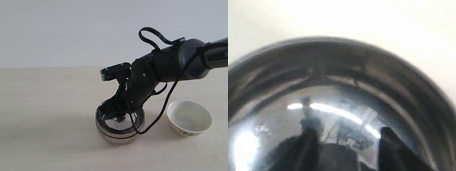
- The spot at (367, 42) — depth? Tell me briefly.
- 7.8 inches or so.
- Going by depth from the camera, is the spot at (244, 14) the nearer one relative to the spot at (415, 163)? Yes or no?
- no
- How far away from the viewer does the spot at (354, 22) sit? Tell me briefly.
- Maybe 7.9 inches.
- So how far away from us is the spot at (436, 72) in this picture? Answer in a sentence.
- It's 7.6 inches away.
